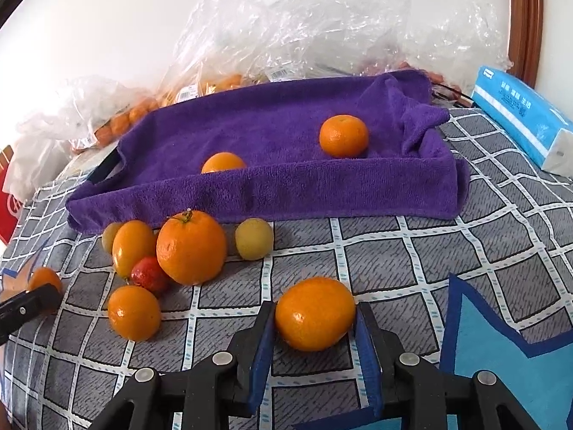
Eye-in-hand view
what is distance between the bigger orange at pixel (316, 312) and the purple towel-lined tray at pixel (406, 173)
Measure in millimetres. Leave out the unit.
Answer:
98
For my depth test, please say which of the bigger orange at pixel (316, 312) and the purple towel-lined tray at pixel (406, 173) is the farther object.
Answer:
purple towel-lined tray
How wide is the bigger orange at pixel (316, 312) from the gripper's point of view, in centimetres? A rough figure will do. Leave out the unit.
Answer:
3
